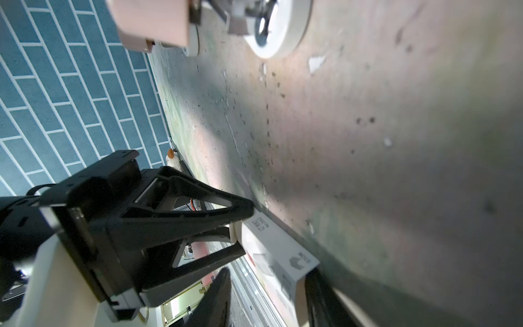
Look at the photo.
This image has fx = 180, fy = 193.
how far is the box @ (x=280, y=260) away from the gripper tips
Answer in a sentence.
The gap between the jaw tips and the box @ (x=280, y=260) is about 0.013 m.

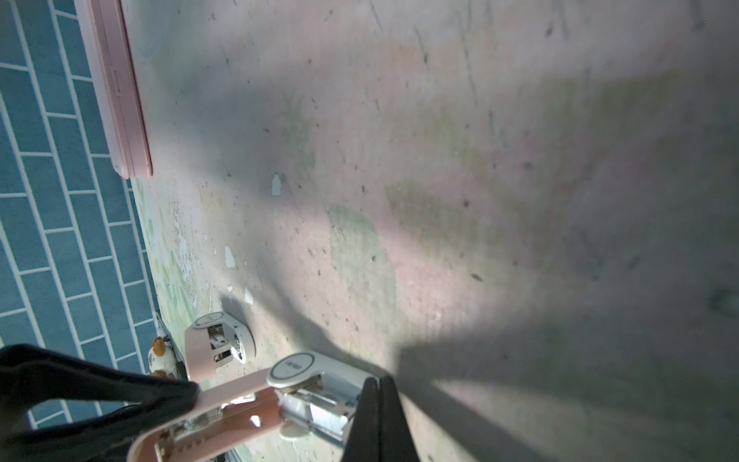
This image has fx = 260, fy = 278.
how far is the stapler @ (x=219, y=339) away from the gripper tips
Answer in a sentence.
The gap between the jaw tips and the stapler @ (x=219, y=339) is about 0.158 m.

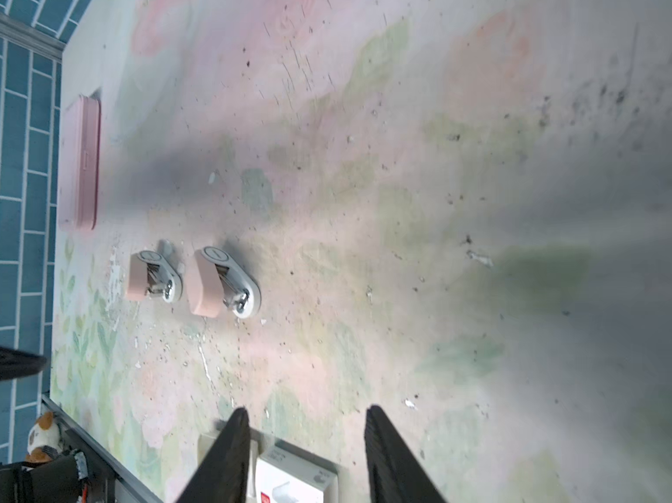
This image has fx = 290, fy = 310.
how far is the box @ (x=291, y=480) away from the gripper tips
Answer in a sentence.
The gap between the jaw tips and the box @ (x=291, y=480) is about 0.118 m.

